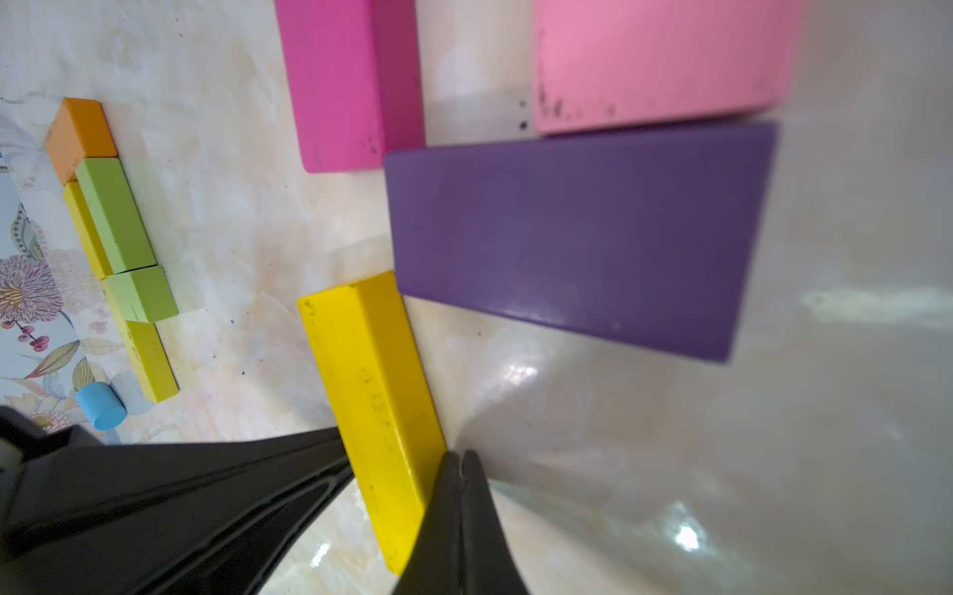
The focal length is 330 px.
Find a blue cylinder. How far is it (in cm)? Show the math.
Location: (97, 399)
Opposite edges: (87, 384), (116, 426)
Size in the image = sqrt((116 - 87)^2 + (426 - 384)^2) = 51 px
Real size ≈ 6.1 cm
Depth = focal length * real size / size in the image = 330 * 6.1 / 51 = 39.5 cm
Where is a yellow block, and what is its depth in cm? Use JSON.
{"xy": [355, 317], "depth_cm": 8.1}
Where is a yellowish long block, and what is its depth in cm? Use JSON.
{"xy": [74, 199], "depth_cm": 21.6}
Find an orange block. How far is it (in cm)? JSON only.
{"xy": [77, 139], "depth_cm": 18.3}
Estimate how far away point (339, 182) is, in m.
0.098
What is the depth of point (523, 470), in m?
0.088
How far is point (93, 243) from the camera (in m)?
0.222
